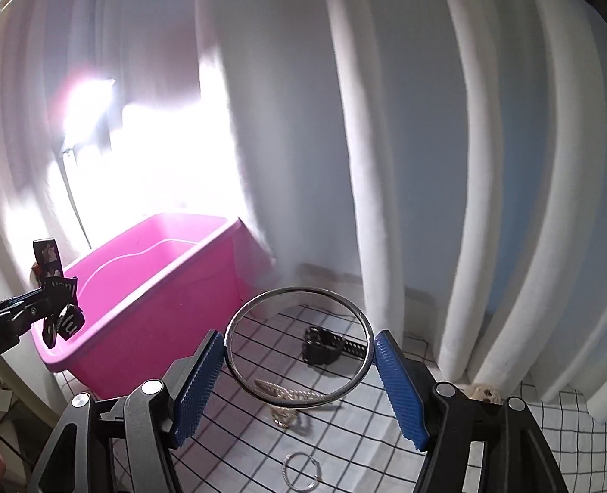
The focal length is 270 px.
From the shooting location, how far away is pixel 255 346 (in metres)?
0.419

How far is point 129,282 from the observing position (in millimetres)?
458

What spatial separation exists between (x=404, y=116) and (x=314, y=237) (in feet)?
0.822

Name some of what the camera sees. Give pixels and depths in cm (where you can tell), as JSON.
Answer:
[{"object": "black watch", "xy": [323, 345], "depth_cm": 34.9}, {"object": "small ring", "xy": [302, 472]}, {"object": "large metal bangle", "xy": [297, 345]}]

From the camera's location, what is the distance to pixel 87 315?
36.6 centimetres

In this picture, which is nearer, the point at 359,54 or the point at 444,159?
the point at 359,54

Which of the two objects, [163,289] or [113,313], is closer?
[113,313]

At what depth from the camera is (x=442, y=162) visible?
250mm

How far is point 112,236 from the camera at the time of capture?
0.425m

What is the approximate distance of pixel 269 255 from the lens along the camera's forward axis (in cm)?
41.8

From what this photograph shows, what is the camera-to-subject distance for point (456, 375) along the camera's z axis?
0.309 meters

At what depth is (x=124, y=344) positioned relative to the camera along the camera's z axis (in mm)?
247

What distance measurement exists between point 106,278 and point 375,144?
0.510 metres

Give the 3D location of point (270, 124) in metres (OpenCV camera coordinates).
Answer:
(-0.045, -0.172, 0.341)

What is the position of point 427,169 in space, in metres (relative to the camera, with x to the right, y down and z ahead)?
(0.137, -0.088, 0.264)

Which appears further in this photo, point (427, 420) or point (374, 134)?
point (374, 134)

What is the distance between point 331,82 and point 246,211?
0.224 meters

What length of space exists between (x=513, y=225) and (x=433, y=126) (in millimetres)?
160
